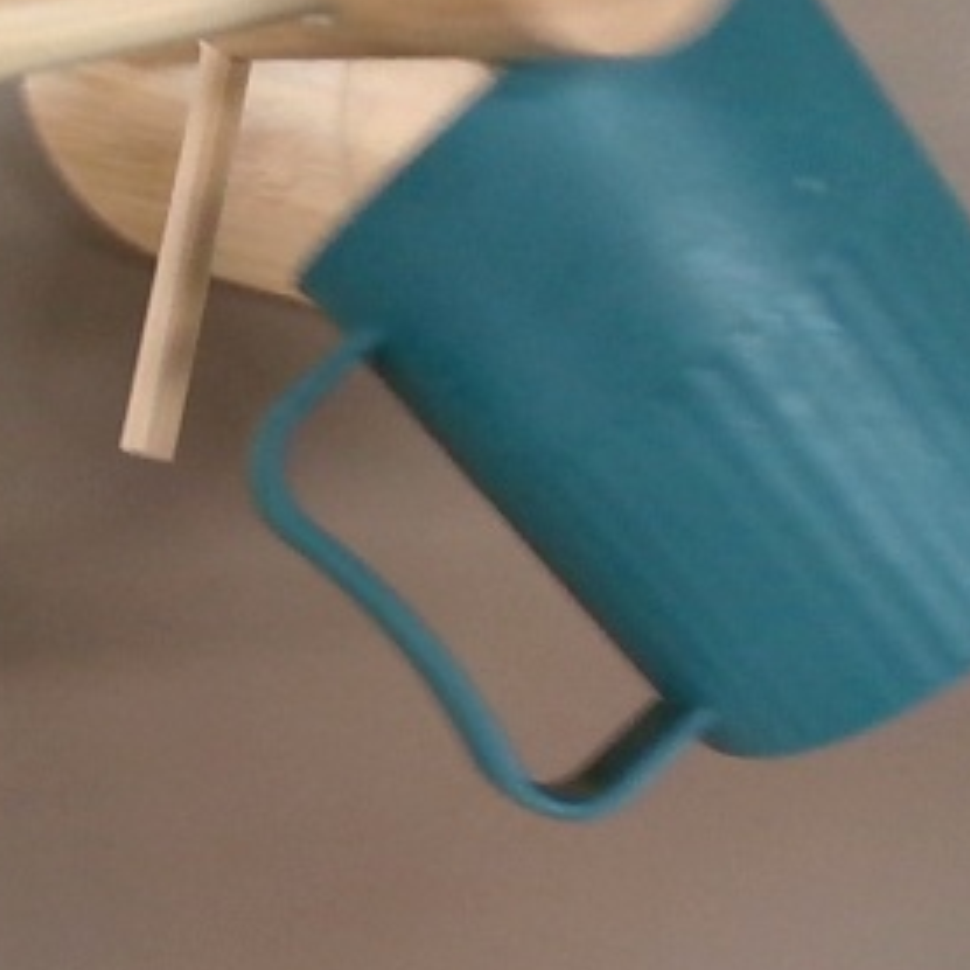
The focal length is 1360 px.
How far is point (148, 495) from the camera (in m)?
0.427
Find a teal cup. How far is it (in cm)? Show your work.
Position in the image: (681, 295)
Edges: (452, 126), (864, 727)
Span in pixels = √((864 − 452)² + (727 − 126)²) = 729 px
Actual span ≈ 9.6 cm
Distance = focal length × actual span ÷ span in pixels = 1360 × 9.6 ÷ 729 = 17.9 cm
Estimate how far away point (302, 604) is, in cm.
45.6
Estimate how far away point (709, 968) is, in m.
0.575
